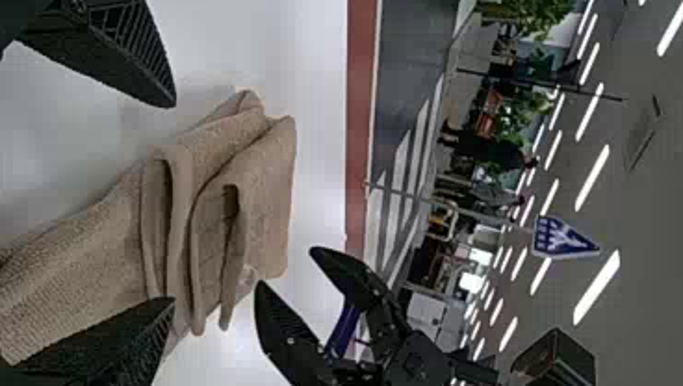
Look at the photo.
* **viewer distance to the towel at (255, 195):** 31.5 cm
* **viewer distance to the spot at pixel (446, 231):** 865.2 cm
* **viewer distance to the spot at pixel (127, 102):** 24.1 cm
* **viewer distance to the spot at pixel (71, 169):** 21.9 cm
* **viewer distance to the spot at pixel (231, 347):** 45.7 cm
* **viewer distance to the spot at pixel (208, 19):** 28.6 cm
